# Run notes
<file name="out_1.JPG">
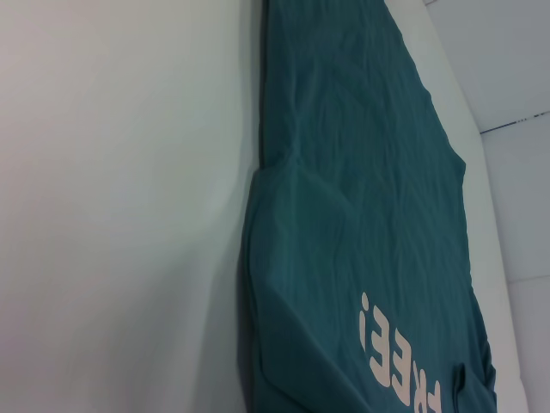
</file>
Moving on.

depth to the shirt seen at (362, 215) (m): 0.42
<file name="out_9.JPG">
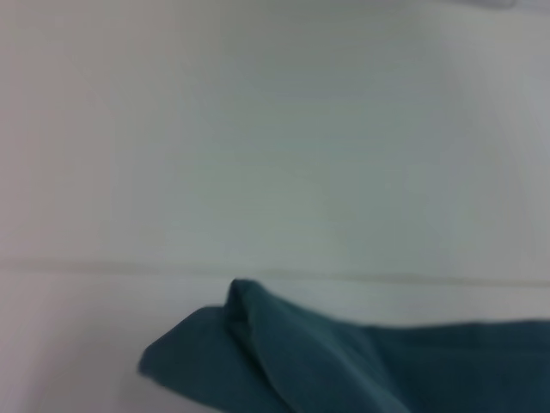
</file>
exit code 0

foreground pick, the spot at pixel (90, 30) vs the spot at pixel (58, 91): spot at pixel (58, 91)
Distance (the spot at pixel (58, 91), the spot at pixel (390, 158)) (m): 0.31
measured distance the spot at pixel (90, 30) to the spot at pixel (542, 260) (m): 0.49
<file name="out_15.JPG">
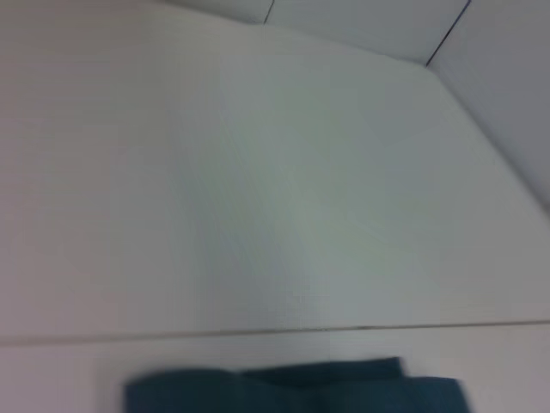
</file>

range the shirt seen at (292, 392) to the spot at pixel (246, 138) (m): 0.31
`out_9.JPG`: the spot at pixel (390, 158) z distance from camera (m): 0.51
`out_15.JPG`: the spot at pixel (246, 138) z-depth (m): 0.61
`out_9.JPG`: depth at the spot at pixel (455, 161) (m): 0.53
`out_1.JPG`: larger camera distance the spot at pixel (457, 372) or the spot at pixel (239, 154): spot at pixel (457, 372)
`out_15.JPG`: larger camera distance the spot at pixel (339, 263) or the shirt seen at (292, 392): spot at pixel (339, 263)
